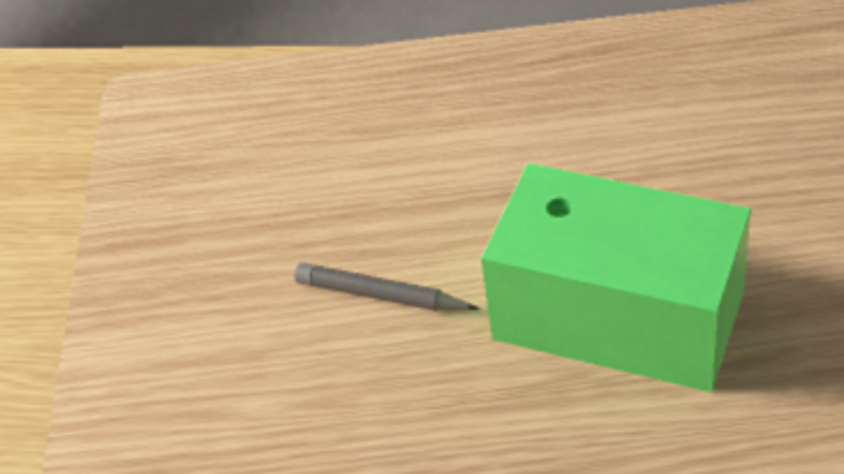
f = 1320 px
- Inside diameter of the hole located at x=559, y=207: 1.5 centimetres
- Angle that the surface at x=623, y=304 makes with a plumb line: 0°
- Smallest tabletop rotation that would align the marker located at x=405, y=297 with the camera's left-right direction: 20°
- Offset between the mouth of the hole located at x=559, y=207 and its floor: 1.3 centimetres
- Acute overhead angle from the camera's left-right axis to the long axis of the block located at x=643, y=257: 22°
